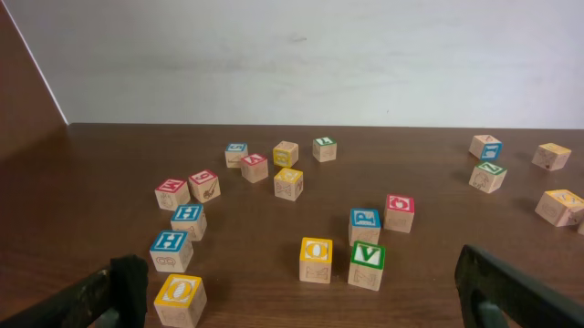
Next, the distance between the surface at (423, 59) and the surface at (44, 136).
Looks like 0.772 m.
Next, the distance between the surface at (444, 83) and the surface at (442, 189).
Looks like 0.251 m.
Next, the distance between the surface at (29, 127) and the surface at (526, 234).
Looks like 0.854 m.
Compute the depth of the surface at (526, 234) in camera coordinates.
Its depth is about 0.341 m.
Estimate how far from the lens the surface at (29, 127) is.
Roughly 0.591 m from the viewpoint.
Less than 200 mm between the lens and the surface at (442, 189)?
No.
